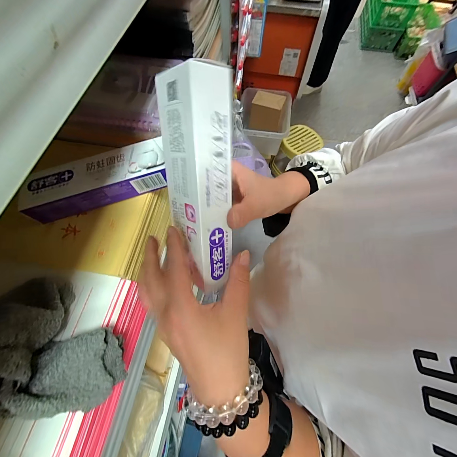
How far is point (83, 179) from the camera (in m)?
0.258
